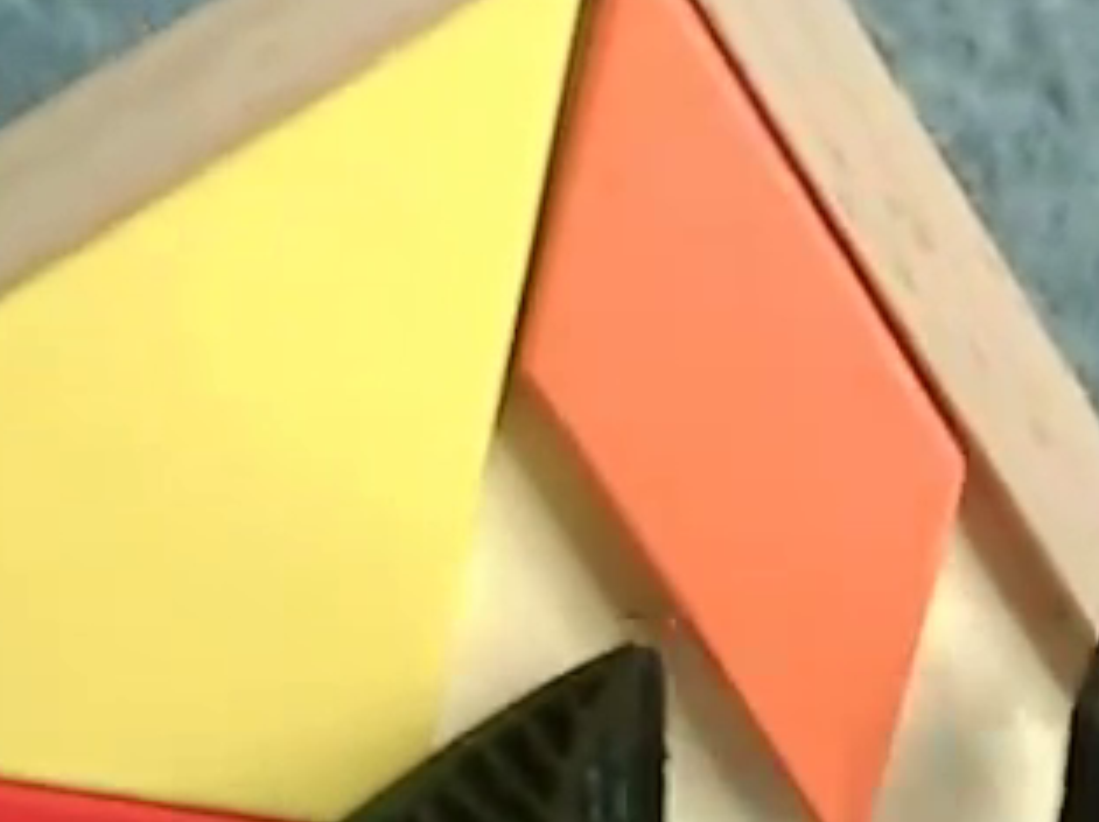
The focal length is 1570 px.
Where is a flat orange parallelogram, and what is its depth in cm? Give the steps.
Position in the image: (733, 400)
Edges: (601, 481), (877, 309)
Apparent size = √((877 - 601)² + (481 - 309)²) = 325 px
True size ≈ 2.5 cm
Distance from the camera = focal length · true size / apparent size = 1570 · 2.5 / 325 = 12.1 cm
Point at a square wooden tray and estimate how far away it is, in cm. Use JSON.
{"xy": [803, 47], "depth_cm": 12.0}
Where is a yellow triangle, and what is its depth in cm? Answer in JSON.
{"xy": [141, 466], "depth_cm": 11.4}
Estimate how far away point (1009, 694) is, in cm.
13.5
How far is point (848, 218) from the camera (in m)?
0.122
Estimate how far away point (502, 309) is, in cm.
11.7
